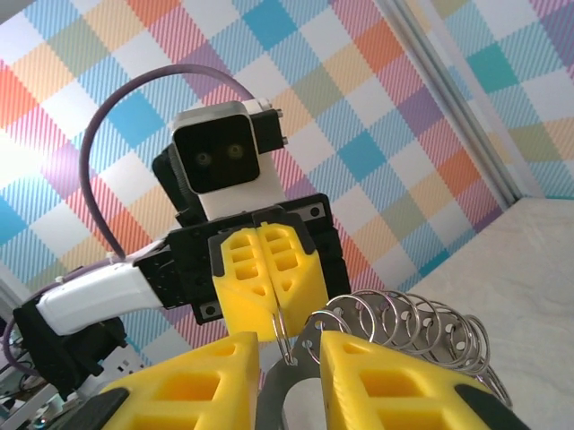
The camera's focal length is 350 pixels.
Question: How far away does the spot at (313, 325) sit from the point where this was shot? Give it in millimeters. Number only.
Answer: 143

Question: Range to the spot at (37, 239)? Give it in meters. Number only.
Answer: 0.719

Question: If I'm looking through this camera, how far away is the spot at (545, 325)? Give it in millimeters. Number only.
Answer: 492

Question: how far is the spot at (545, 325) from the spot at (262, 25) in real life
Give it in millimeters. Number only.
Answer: 741

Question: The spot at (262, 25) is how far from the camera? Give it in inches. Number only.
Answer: 29.3

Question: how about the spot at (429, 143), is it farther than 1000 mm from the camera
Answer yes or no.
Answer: no

